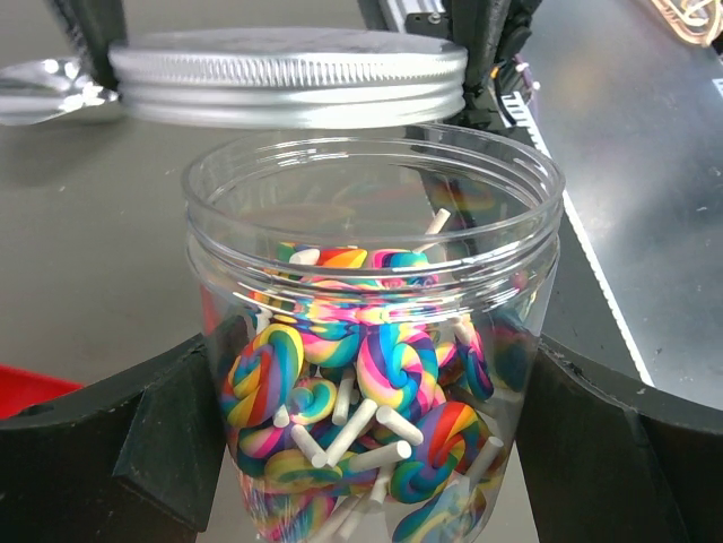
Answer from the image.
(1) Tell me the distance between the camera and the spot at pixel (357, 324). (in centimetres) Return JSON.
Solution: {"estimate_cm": 7.7}
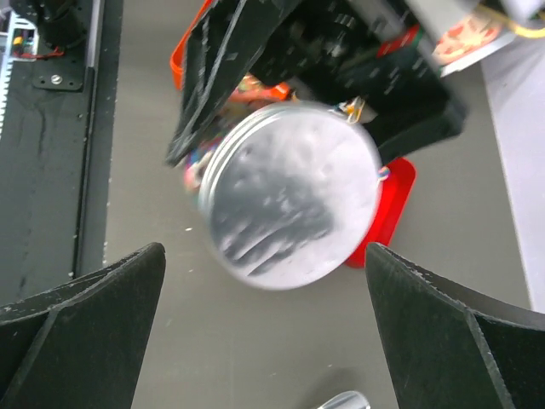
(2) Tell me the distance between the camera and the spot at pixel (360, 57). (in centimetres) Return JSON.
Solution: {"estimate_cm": 17.9}
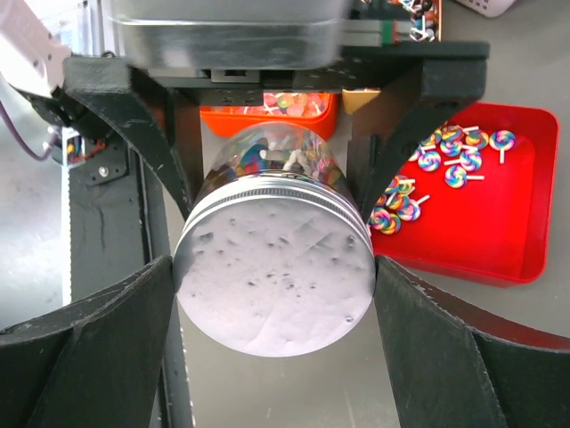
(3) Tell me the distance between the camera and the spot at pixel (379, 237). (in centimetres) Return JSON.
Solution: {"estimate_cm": 41.4}
